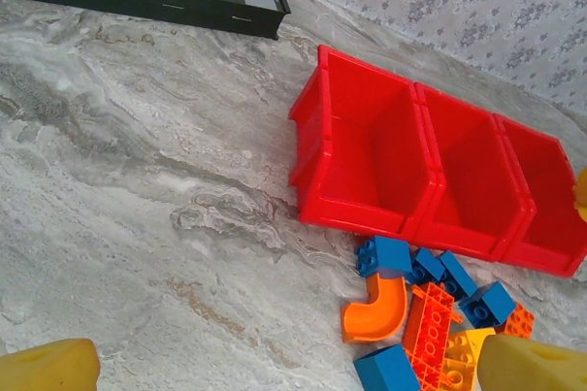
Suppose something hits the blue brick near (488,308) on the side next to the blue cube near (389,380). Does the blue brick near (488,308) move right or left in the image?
right

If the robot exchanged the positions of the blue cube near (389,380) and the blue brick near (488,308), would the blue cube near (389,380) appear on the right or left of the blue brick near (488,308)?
right

